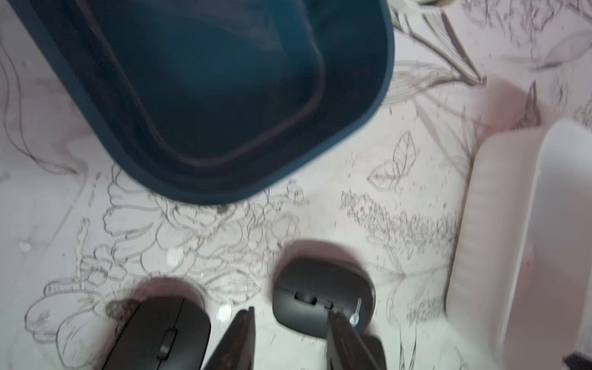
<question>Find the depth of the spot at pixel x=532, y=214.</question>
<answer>Somewhere near 34.0 cm.</answer>
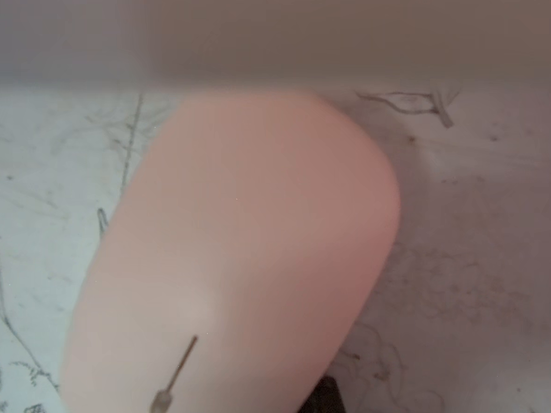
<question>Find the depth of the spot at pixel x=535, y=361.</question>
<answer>Somewhere near 7.9 cm.</answer>
